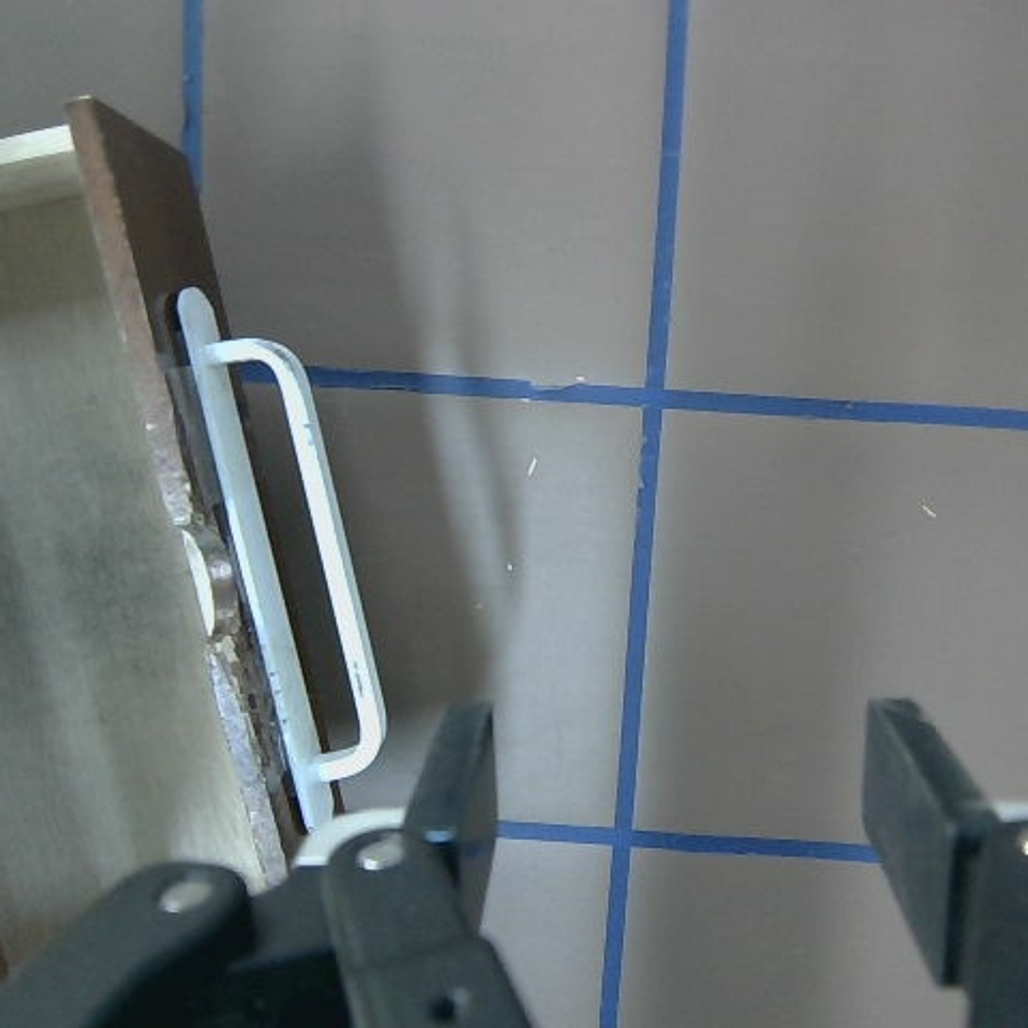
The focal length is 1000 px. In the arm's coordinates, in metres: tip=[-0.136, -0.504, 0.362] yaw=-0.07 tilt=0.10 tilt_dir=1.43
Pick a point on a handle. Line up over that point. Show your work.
Handle: pixel (315, 769)
Where the gripper would land: (645, 514)
Offset right in the image ≈ -0.125 m
Offset up in the image ≈ -0.076 m
Image right, in the arm's axes = (cos(yaw), sin(yaw)) = (cos(-0.07), sin(-0.07)) = (0.998, -0.070)
Image up, in the arm's axes = (-sin(yaw), cos(yaw)) = (0.070, 0.998)
Move = offset right × image right + offset up × image up = -0.125 × (0.998, -0.070) + (-0.076) × (0.070, 0.998) = (-0.130, -0.067) m
Target = tip + move = (-0.136, -0.504) + (-0.130, -0.067) = (-0.266, -0.571) m
Distance to move = √((-0.130)² + (-0.067)²) = 0.146 m
Lined up to begin with (within 0.02 m)? 0.146 ≥ 0.02, so no
